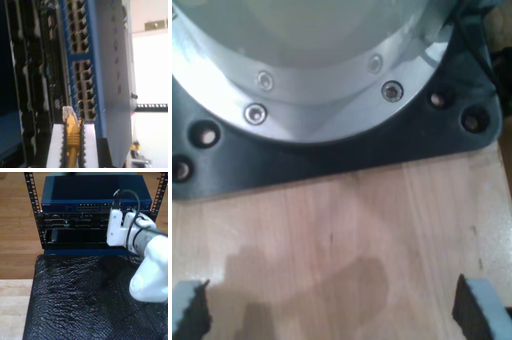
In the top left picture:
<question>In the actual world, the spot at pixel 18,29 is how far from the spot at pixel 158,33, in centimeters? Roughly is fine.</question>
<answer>302</answer>
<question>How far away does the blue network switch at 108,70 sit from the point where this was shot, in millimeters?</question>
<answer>343</answer>
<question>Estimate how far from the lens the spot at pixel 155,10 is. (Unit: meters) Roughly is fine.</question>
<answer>3.09</answer>
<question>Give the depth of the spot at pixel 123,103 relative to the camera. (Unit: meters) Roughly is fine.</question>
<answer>0.44</answer>
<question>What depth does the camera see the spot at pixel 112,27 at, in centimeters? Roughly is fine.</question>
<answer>38</answer>
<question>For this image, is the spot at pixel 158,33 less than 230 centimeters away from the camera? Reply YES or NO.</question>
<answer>NO.</answer>
